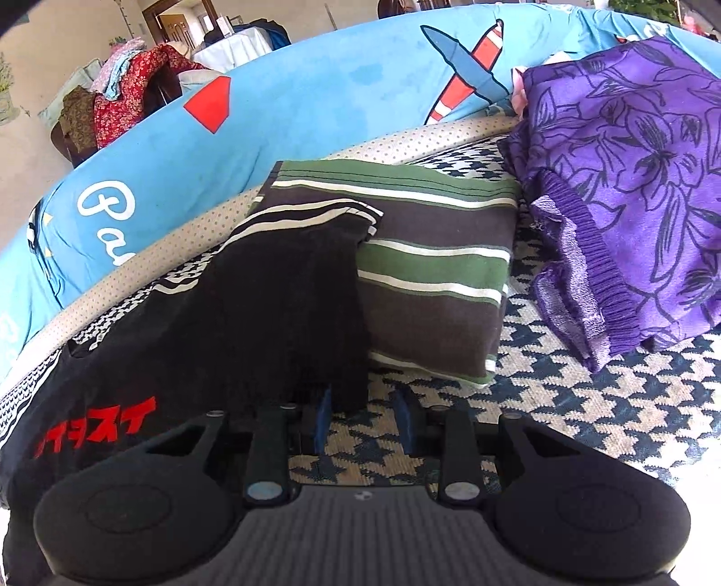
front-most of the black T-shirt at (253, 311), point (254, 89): the black T-shirt at (253, 311)
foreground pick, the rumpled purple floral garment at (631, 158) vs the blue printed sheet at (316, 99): the rumpled purple floral garment
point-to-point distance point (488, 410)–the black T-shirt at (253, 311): 5.5 inches
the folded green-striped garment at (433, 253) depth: 7.3 inches
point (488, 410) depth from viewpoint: 5.9 inches
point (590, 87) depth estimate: 6.4 inches
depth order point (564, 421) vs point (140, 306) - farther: point (140, 306)
